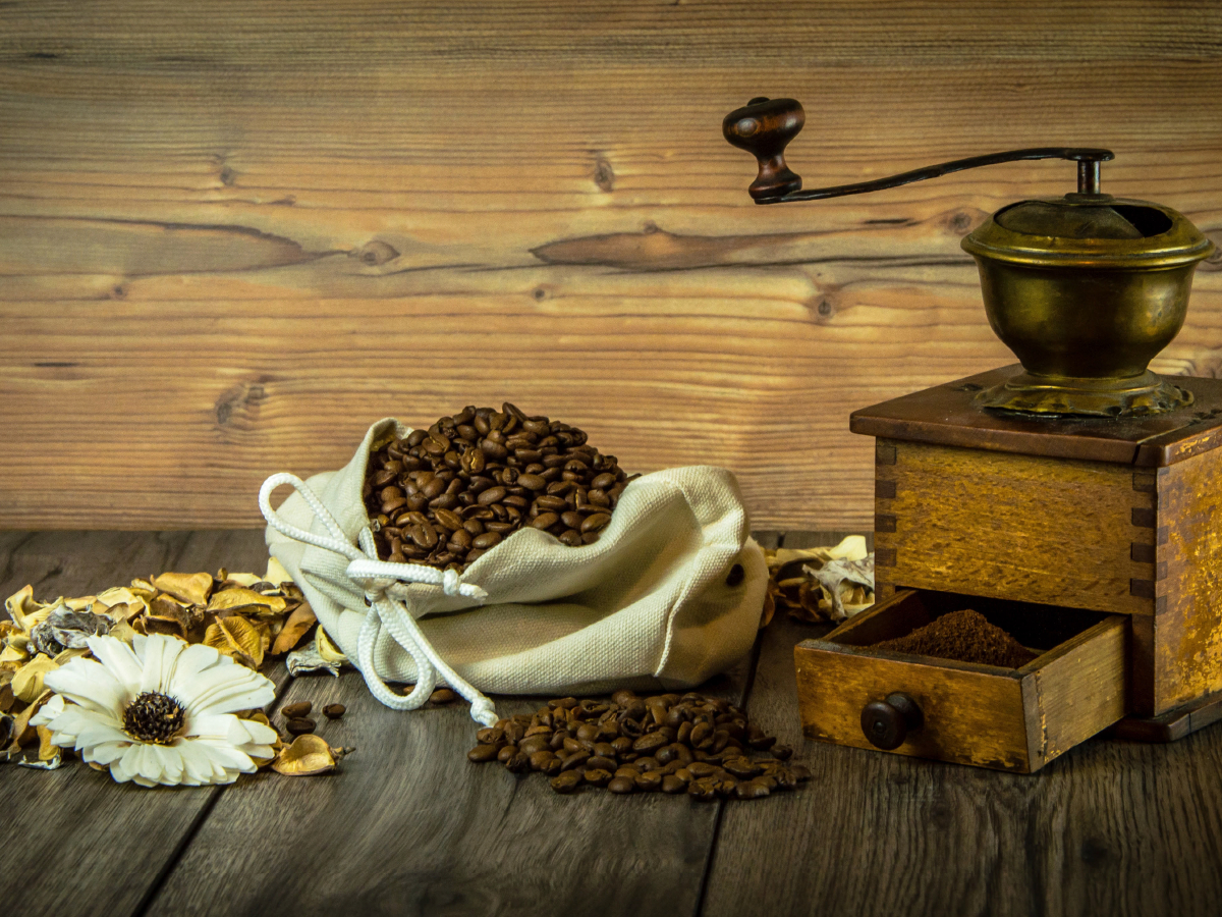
Prompt: depth from camera for the metal crank handle at pixel (x=787, y=184)
Report lengths in centimetres.
Response: Roughly 80 centimeters.

Prompt: Along the viewing direction, how far away is the canvas sack at pixel (x=531, y=591)? Report lengths in centimetres.
Response: Its depth is about 82 centimeters.

Prompt: Please tell me the depth of the pile of coffee beans at pixel (x=643, y=747) as seen from the camera. Report lengths in centimetres.
Response: Maybe 75 centimeters.

Prompt: Farther one, the spot at (x=739, y=650) or the grinder drawer at pixel (x=965, y=690)?
Response: Probably the spot at (x=739, y=650).

Prompt: how far away is the spot at (x=422, y=657) from the camera in this shot
Report lengths in centimetres.
Response: 80 centimeters.

